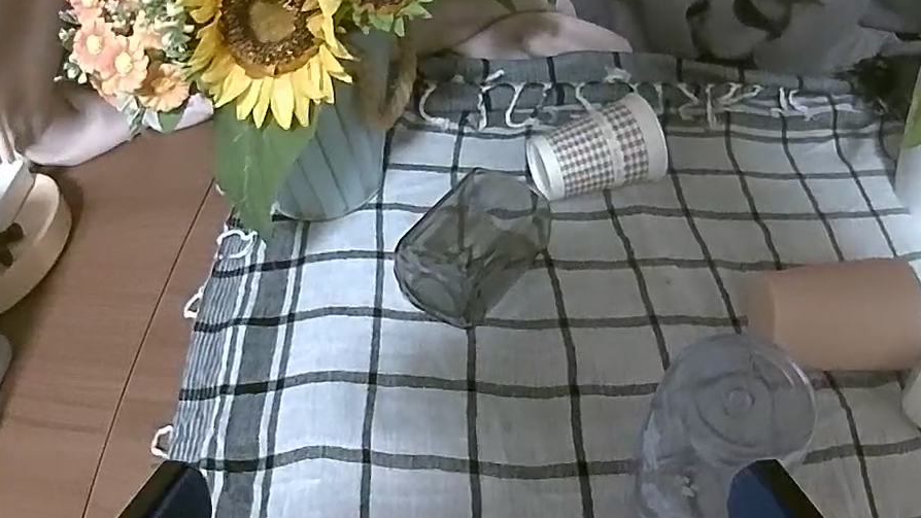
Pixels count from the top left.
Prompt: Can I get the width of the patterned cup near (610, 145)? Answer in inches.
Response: 2.3

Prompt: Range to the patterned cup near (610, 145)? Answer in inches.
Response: 17.9

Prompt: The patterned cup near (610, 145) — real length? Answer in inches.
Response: 4.2

